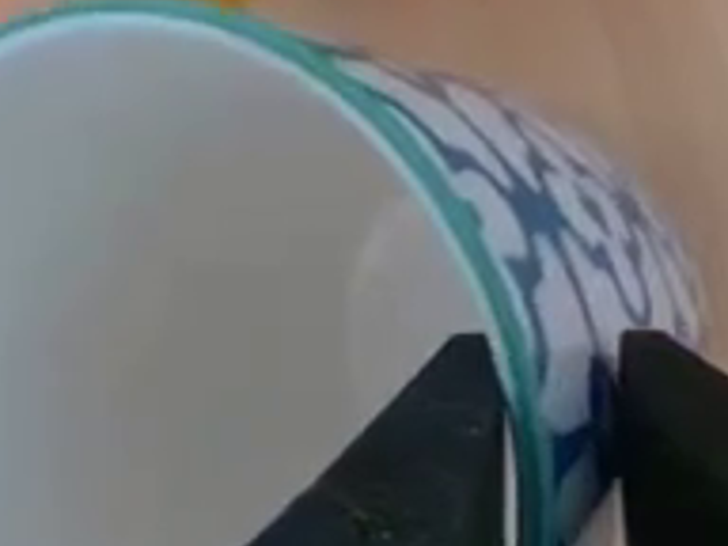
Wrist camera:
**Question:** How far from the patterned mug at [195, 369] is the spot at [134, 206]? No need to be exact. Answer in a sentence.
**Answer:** That's roughly 0.03 m.

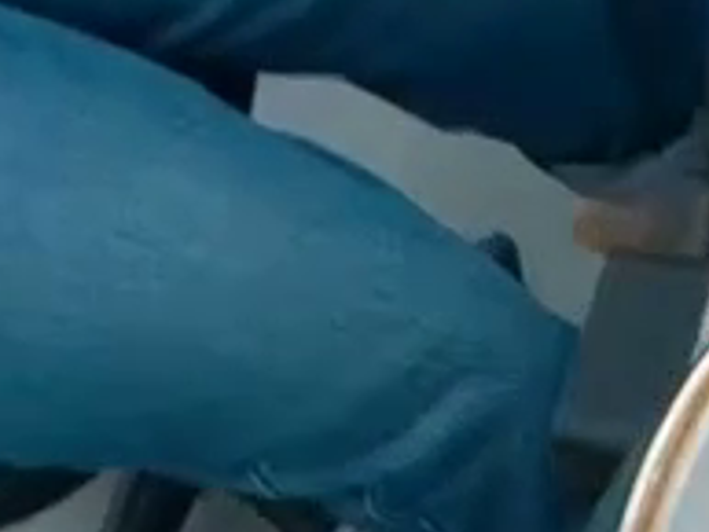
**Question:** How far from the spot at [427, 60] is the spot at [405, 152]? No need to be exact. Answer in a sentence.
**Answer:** That's roughly 0.51 m.

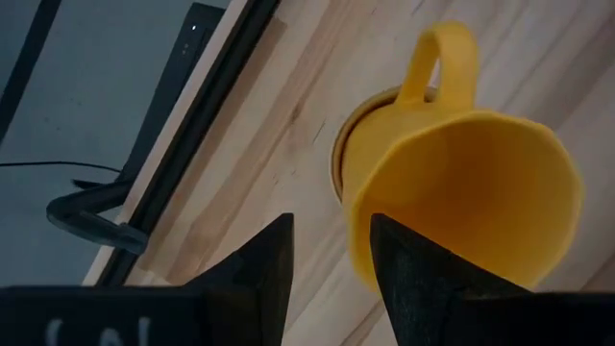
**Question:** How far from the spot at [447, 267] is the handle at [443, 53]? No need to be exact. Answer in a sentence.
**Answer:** That's roughly 0.09 m.

